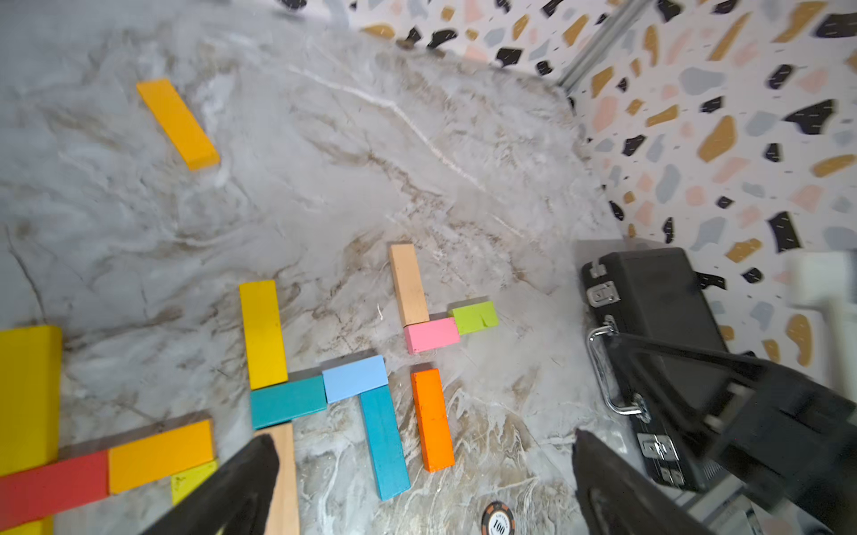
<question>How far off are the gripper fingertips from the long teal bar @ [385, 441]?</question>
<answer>around 21.4 centimeters</answer>
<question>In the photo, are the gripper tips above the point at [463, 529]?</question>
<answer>yes</answer>
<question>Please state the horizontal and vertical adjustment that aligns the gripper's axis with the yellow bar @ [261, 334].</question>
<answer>left 14.6 centimeters and down 7.7 centimeters</answer>
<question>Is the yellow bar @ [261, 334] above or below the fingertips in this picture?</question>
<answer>above</answer>
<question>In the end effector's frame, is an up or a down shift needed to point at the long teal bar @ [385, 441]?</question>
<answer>down</answer>
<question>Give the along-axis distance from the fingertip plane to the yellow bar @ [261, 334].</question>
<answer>around 15.9 centimeters</answer>
